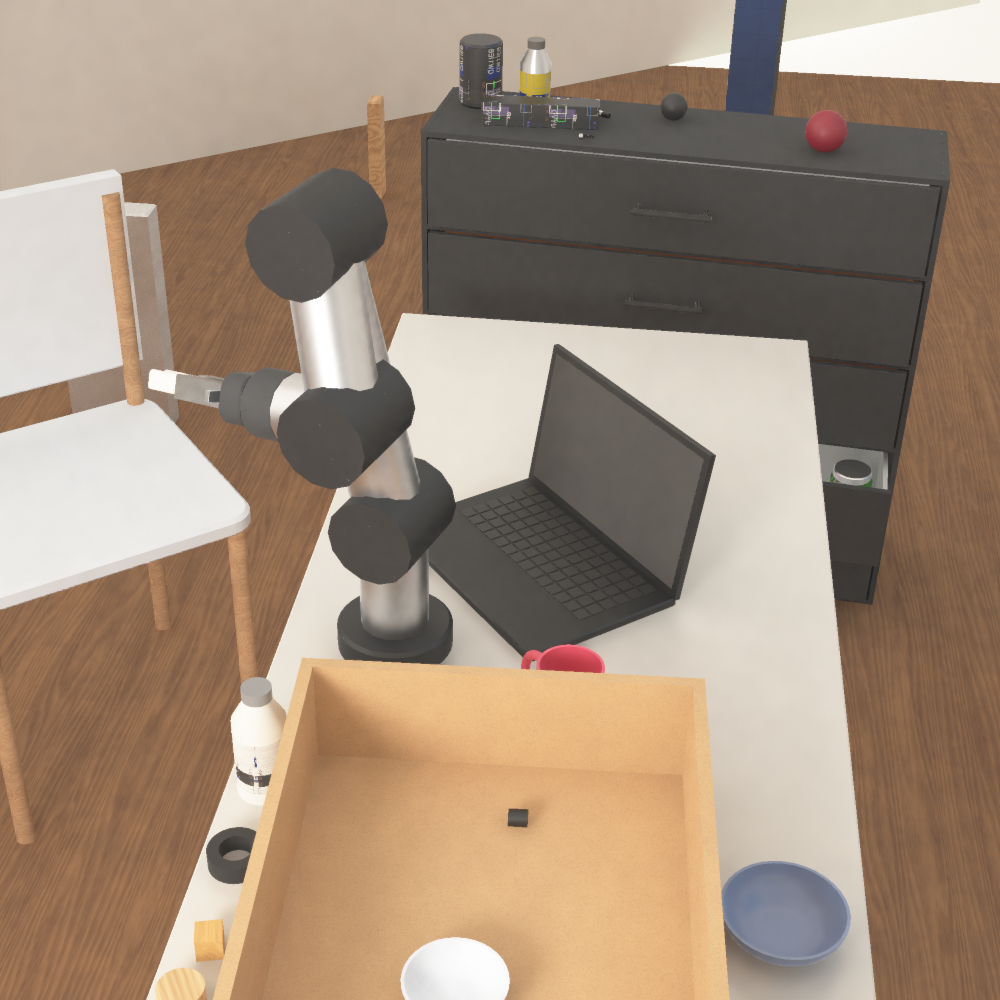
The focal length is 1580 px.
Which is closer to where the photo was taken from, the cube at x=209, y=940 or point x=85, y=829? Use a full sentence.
Measured from the camera, the closer of the cube at x=209, y=940 and point x=85, y=829 is the cube at x=209, y=940.
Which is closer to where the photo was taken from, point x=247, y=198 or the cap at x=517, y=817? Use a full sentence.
Measured from the camera, the closer of point x=247, y=198 and the cap at x=517, y=817 is the cap at x=517, y=817.
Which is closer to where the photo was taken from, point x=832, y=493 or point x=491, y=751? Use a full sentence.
Measured from the camera, the closer of point x=832, y=493 and point x=491, y=751 is point x=491, y=751.
